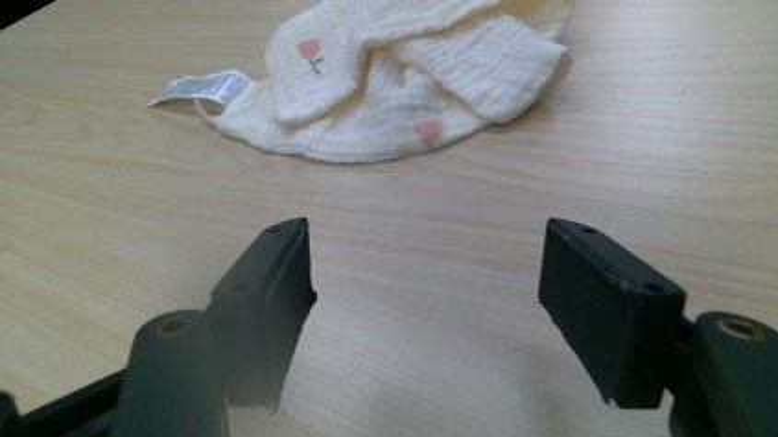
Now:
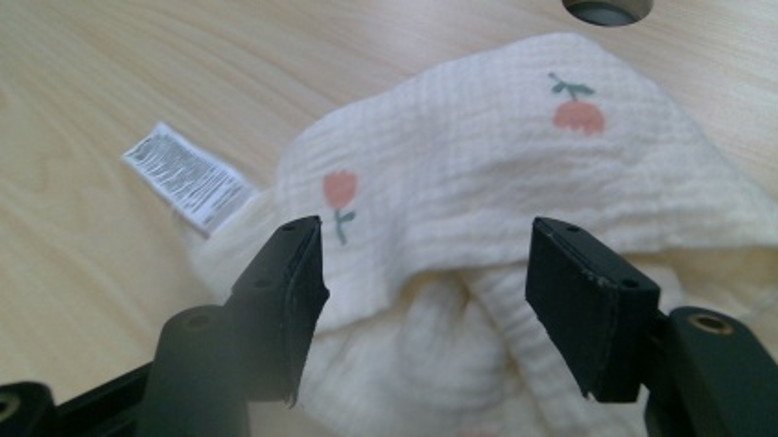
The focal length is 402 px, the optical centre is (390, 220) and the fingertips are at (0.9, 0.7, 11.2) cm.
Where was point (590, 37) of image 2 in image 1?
out of view
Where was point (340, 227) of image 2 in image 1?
[314, 67]
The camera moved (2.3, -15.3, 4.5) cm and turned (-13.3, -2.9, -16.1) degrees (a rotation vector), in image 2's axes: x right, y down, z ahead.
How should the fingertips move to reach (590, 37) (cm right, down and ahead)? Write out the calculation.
In image 1: out of view, so can't triangulate
Depth by eye ≈ 21.7 cm
Right of the camera ≈ 10.9 cm
Down from the camera ≈ -10.0 cm
From the fingertips = (right, down, depth) − fingertips = (10.9, -10.0, 21.7) − (0.9, 0.7, 11.2) = (10.0, -10.7, 10.5) cm
Between the fingers? no
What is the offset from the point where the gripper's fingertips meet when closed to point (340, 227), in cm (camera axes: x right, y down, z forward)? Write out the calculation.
In image 1: (314, 67)
Lens distortion: small
Without the rotation = (314, 67) rotated by (13.3, 2.9, 16.1) degrees = (391, -65)
Shift in y = -65 − 227 = -292 px
Pixels from centre = -65 − 220 = -285 px
Depth = (focal length × move down − pixels from centre × move ahead) / shift = (402 × (-15.3) − (-285) × 4.5) / (-292) = (-6150.6 − (-1282.5)) / (-292) = -4868.1 / (-292) = 16.7 cm
Right of the camera = (x − centre x) × depth / focal length = (340 − 390) × 16.7 / 402 = -2.1 cm
Down from the camera = (y − centre y) × depth / focal length = (227 − 220) × 16.7 / 402 = 0.3 cm
From the fingertips = (right, down, depth) − fingertips = (-2.1, 0.3, 16.7) − (0.9, 0.7, 11.2) = (-3.0, -0.4, 5.5) cm
Between the fingers? no
